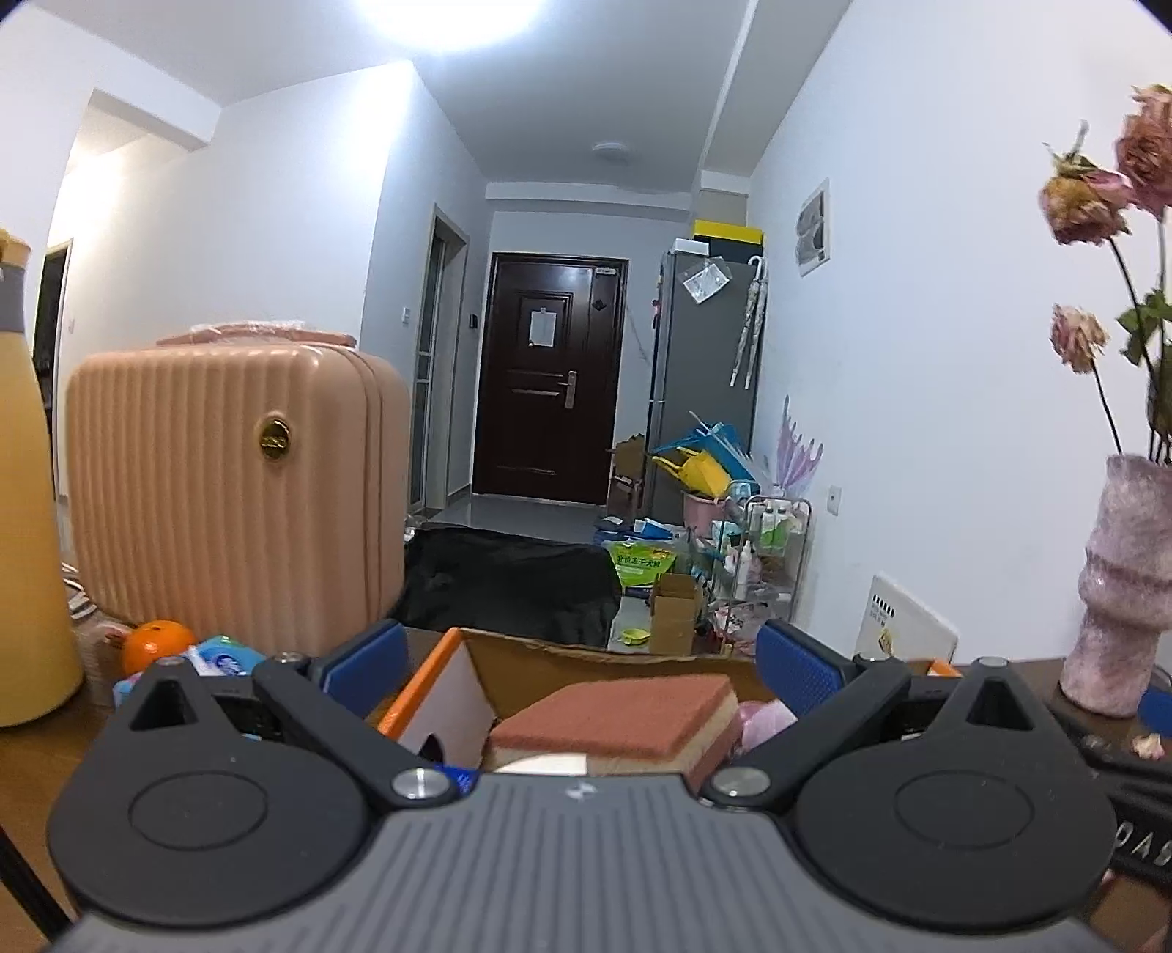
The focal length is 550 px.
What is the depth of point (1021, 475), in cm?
73.8
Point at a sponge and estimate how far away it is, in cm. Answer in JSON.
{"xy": [677, 723], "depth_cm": 20.4}
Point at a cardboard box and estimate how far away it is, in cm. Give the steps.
Location: (677, 600)
Edges: (651, 613), (697, 615)
Size in the image = √((697 - 651)² + (615 - 613)²) = 46 px
Real size ≈ 17.1 cm
Depth = focal length · real size / size in the image = 550 · 17.1 / 46 = 204.5 cm
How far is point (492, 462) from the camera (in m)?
4.62
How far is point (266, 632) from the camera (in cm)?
32.1
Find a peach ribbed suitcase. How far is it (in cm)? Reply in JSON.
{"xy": [238, 491], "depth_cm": 30.5}
